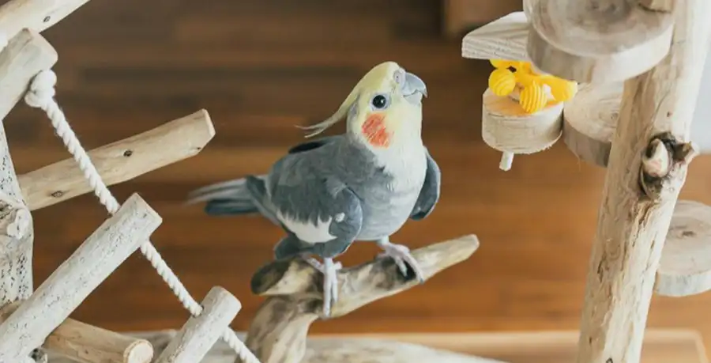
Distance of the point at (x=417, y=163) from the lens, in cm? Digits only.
73.5
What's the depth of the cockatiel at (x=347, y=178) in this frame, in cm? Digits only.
73.7
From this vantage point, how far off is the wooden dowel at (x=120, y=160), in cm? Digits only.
72.2
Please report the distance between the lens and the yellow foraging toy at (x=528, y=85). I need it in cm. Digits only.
77.9
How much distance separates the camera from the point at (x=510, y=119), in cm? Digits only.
78.7
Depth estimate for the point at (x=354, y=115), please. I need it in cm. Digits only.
72.0
